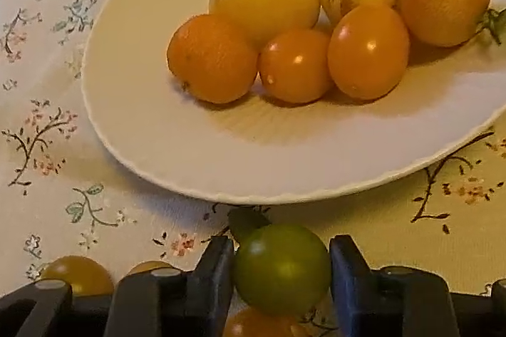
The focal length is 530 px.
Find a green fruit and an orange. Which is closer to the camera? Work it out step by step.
Green fruit: at (283, 271), depth ~ 12.9 cm
Orange: at (212, 56), depth ~ 20.4 cm
Compare the depths: 12.9 < 20.4
Closer: green fruit
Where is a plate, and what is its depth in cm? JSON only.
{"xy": [255, 152], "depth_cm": 19.0}
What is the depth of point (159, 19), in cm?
25.7
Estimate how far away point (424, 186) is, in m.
0.20
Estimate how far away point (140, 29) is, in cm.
25.1
